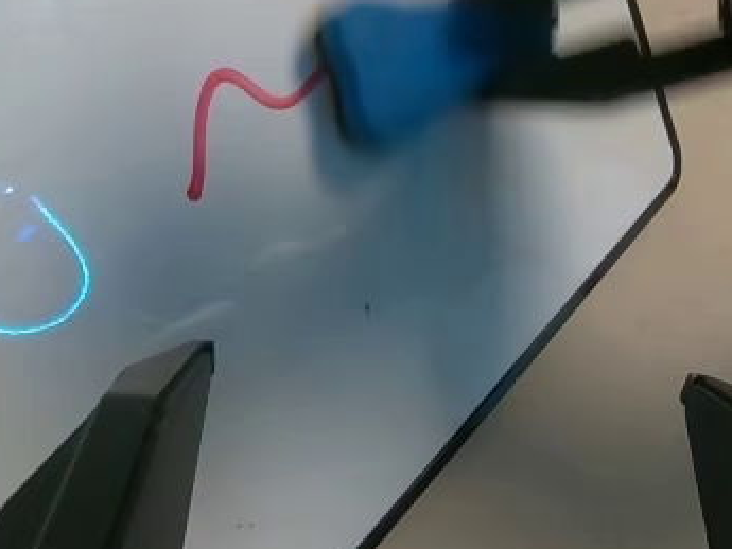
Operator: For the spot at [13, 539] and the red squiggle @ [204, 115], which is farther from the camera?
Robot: The red squiggle @ [204, 115]
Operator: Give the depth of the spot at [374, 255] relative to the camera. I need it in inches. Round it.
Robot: 10 inches
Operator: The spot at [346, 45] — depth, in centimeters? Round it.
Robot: 22 centimeters
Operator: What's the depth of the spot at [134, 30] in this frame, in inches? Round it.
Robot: 8 inches
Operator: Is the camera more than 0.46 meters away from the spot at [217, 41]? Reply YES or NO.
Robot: NO
